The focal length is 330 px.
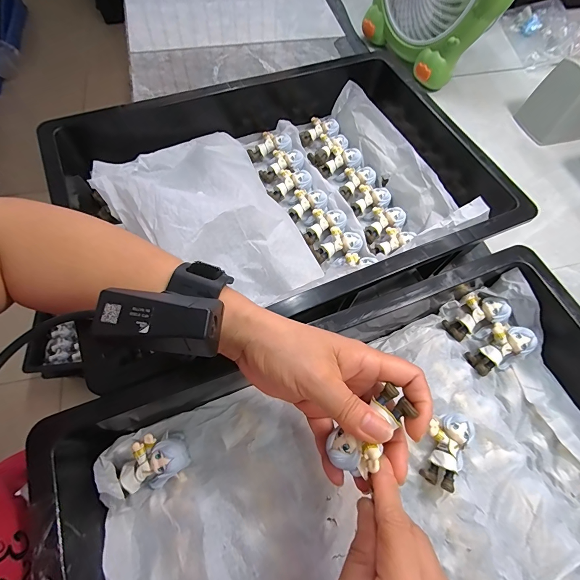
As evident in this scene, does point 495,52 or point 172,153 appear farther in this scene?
point 495,52

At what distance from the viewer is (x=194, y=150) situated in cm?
41.9

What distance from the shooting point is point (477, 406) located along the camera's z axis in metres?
0.307

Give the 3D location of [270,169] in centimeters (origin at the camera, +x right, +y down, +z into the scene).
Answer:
(-2.6, -16.3, 44.2)

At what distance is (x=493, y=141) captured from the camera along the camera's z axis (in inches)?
21.06

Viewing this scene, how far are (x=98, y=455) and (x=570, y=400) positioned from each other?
42.2 centimetres

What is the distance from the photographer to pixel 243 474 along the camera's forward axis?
0.271 m

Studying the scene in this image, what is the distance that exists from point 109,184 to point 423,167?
343 millimetres

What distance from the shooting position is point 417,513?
26.8 cm

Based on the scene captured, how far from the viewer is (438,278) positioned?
0.963ft

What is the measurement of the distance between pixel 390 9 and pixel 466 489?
0.741 meters

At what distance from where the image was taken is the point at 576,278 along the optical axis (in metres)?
0.417

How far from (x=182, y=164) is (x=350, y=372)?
34.4 centimetres

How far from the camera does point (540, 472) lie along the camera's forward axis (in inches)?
11.53

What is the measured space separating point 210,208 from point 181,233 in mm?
36

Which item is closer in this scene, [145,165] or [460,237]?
[460,237]

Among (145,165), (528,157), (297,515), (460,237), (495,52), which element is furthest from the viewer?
(495,52)

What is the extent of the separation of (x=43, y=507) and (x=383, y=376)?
0.750ft

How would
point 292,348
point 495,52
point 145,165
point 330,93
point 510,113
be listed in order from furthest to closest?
point 495,52 → point 510,113 → point 330,93 → point 145,165 → point 292,348

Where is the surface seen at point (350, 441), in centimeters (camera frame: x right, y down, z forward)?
(3.8, 9.5, 20.5)

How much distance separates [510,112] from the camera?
1.880 feet

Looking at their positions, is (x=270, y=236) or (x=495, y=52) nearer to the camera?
(x=270, y=236)

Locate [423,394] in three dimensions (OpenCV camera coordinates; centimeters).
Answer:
(8.4, 6.6, 20.5)
